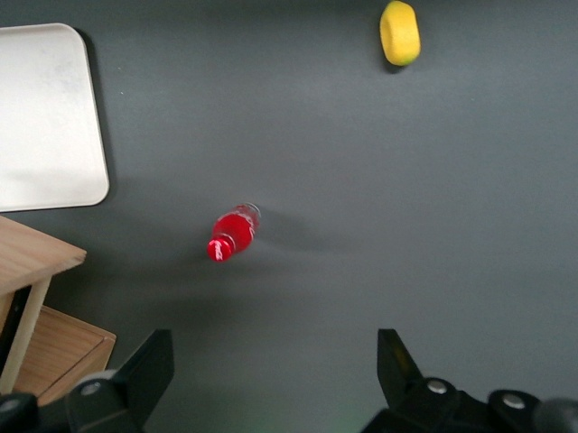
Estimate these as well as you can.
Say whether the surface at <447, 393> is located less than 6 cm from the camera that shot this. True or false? False.
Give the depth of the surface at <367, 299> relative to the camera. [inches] Around 23.1 in.
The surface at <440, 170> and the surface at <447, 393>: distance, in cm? Around 50.8 cm.
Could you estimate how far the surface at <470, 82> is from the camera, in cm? Around 52.4 cm.
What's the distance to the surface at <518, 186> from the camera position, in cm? Around 55.0 cm.
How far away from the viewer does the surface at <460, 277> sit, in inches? Around 22.7 in.
